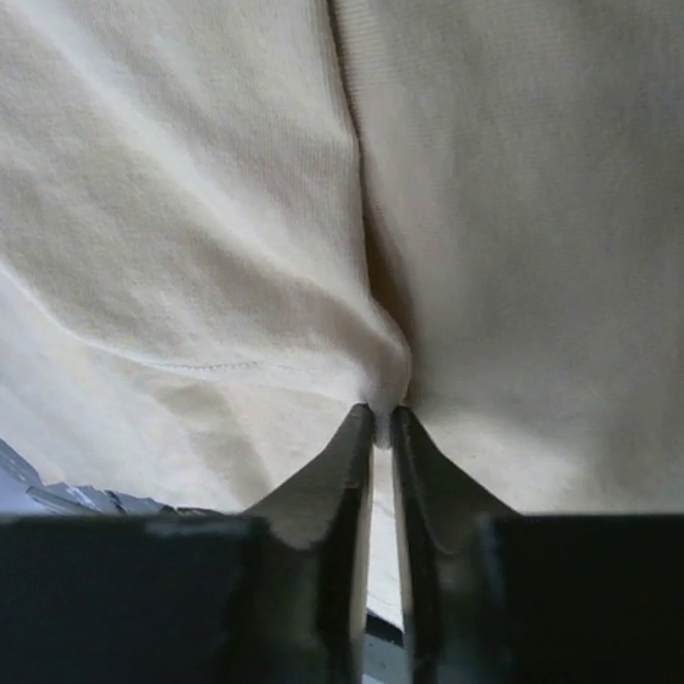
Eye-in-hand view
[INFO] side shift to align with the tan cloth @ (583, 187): 3.3 cm right
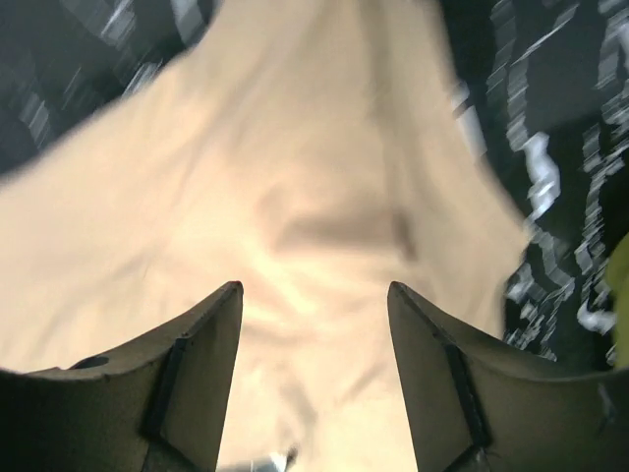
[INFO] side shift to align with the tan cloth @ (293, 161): 1.4 cm left
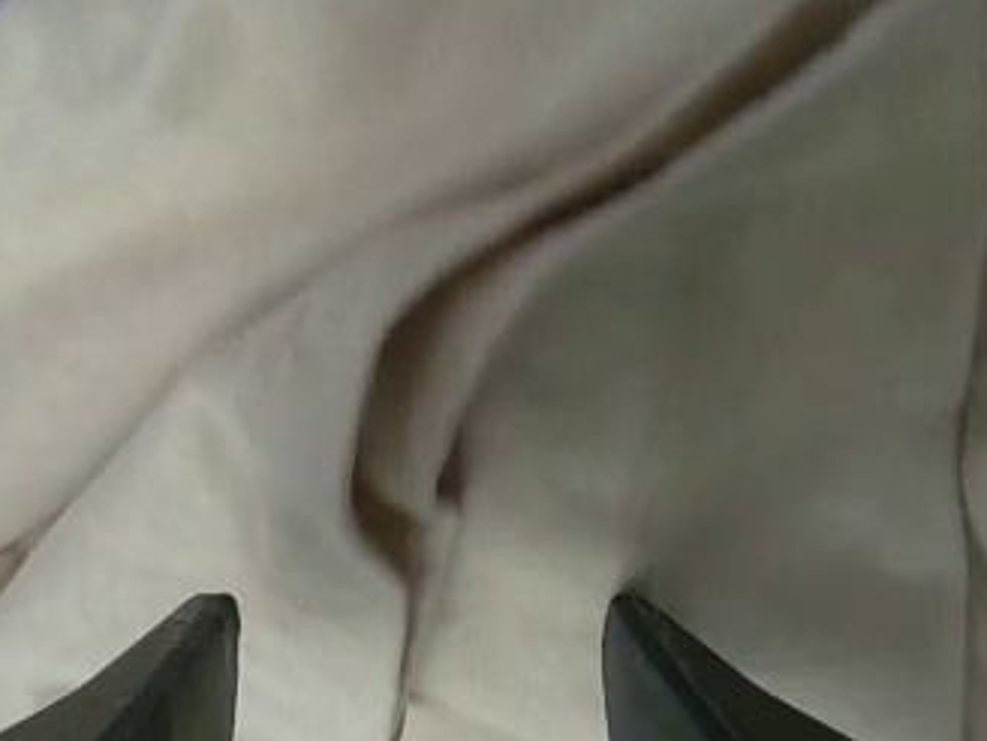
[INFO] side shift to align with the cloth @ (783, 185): 3.6 cm right
